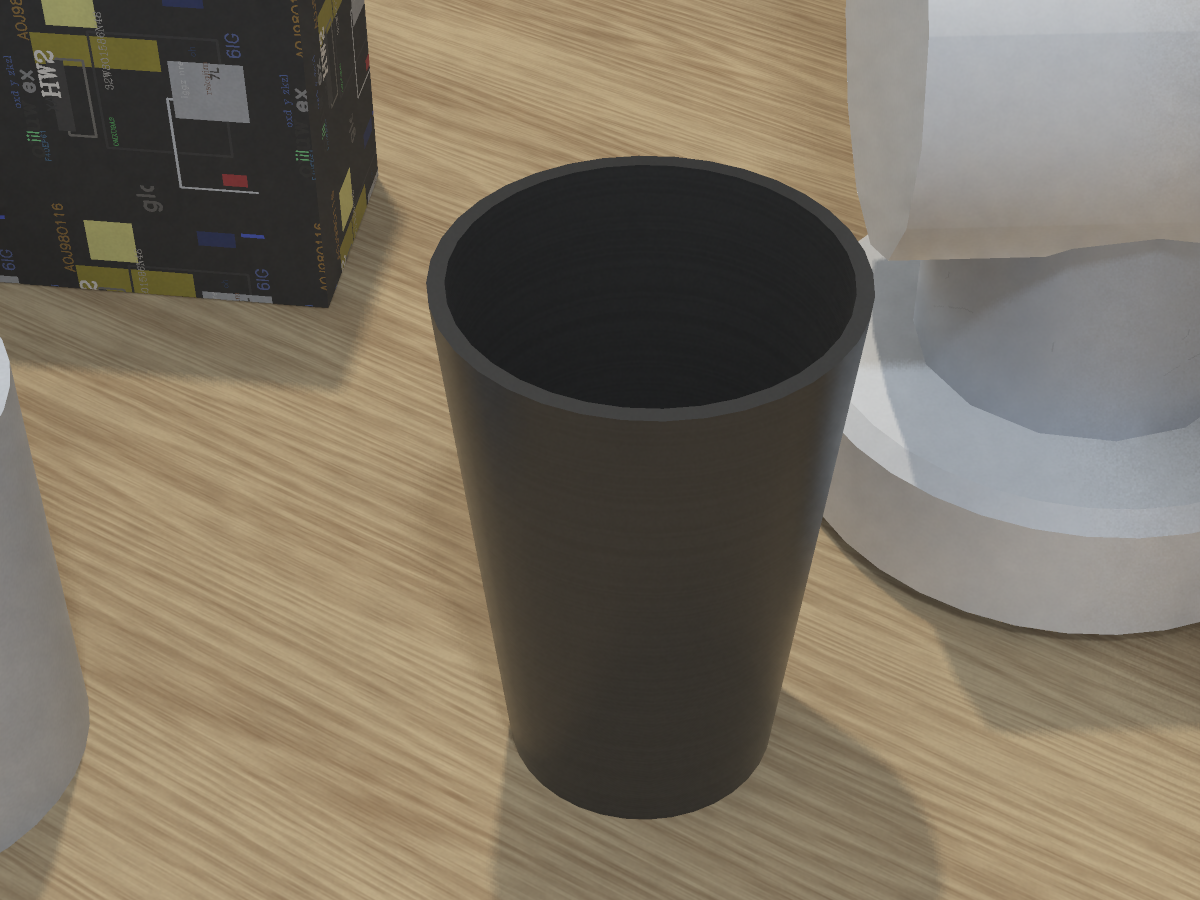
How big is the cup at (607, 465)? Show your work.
True span ≈ 12.1 cm
Endpoints: (533, 774), (682, 158)
Apparent span = √((682 − 533)² + (774 − 158)²) = 634 px
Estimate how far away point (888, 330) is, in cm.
45.2
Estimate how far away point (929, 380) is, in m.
0.44
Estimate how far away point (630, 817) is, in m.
0.39
